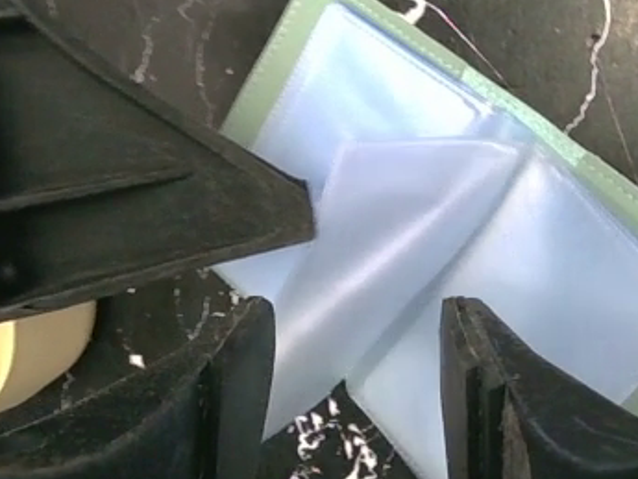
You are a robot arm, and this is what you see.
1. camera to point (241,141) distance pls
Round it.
24 cm
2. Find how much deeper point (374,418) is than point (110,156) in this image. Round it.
6 cm
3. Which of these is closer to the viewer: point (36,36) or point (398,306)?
Point (36,36)
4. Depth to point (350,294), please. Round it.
21 cm
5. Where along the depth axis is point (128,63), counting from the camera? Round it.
26 cm
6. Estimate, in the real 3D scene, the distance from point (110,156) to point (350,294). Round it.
8 cm
